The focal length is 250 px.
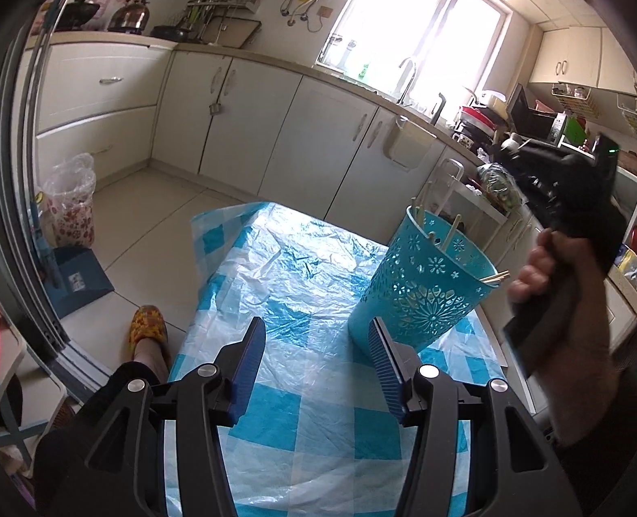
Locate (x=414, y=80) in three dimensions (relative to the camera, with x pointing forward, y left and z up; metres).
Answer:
(1.294, -0.660, 1.211)

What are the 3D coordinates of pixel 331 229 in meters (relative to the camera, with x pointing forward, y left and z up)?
(0.481, -0.026, 0.057)

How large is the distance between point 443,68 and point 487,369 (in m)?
1.84

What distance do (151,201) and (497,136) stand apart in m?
1.96

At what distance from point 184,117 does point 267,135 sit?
48.2cm

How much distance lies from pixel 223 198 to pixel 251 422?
1.26 meters

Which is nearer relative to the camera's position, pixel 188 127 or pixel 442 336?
pixel 442 336

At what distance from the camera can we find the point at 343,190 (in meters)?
1.19

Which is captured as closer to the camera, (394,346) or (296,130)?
(394,346)

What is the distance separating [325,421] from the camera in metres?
0.19

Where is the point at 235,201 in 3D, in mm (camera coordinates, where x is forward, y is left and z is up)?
(1252, 438, 302)

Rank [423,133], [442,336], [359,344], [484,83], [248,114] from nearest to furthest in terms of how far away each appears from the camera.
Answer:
[359,344]
[442,336]
[423,133]
[248,114]
[484,83]

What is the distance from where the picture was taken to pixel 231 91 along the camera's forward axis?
94.3cm

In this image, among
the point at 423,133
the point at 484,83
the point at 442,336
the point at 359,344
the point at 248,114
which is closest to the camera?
the point at 359,344

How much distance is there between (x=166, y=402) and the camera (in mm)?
60

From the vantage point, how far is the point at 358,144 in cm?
105.4

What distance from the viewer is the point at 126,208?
871mm

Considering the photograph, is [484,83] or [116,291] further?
[484,83]

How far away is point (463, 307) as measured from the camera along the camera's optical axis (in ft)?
0.66

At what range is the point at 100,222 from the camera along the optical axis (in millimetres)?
737

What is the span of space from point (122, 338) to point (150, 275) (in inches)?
10.51

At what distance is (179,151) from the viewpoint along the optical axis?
112.2 centimetres

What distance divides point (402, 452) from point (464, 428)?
0.11m
